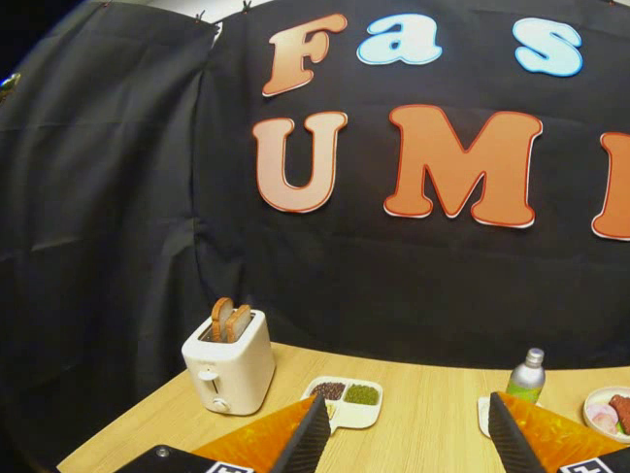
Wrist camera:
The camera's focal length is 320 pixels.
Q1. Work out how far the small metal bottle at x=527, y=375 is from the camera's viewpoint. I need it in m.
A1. 0.373 meters

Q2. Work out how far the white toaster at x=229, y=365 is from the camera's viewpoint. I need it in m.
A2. 0.505 meters

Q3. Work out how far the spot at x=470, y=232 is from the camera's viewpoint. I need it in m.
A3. 0.703 meters

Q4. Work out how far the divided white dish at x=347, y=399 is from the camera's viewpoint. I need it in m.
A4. 0.578 meters

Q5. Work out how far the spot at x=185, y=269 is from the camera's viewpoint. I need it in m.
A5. 1.050 meters

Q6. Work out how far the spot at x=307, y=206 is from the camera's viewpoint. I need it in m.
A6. 0.899 meters

